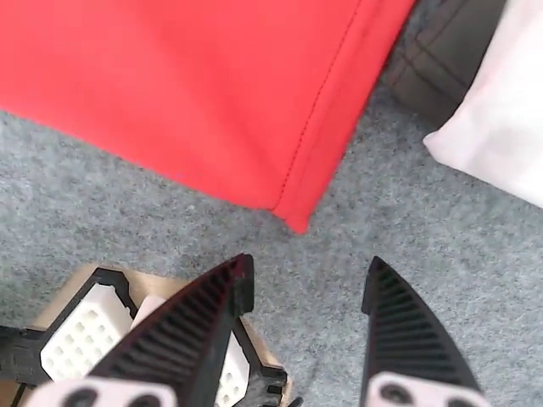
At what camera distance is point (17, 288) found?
20.3 cm

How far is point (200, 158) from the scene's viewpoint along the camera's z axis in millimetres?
162

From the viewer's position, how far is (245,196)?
0.17 m

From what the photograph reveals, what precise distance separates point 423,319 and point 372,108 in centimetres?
9.1

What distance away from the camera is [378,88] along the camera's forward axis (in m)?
0.15

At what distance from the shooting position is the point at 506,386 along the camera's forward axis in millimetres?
221

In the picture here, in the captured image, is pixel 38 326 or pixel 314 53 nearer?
pixel 314 53

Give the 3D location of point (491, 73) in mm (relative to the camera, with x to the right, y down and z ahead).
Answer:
(63, -39, 113)

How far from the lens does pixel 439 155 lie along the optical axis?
0.457 feet

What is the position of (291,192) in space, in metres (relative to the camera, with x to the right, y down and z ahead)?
(0.005, -0.005, 0.167)

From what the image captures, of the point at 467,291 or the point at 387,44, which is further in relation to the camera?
the point at 467,291

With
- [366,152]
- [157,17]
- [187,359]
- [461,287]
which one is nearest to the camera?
[187,359]

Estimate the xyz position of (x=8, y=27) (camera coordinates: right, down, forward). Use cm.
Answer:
(-10.2, -6.6, 14.2)

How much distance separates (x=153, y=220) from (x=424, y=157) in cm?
12.7

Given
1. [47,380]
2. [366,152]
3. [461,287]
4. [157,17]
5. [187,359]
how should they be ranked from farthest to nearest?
[47,380] → [461,287] → [366,152] → [157,17] → [187,359]

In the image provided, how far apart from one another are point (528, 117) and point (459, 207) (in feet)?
0.21

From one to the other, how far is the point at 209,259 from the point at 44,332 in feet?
0.36

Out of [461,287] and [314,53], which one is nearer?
[314,53]

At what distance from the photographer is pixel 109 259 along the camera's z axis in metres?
0.19

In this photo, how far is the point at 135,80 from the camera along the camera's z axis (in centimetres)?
14.9

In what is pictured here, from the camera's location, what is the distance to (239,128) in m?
0.15

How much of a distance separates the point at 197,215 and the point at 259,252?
0.115ft

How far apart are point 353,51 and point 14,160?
0.505ft
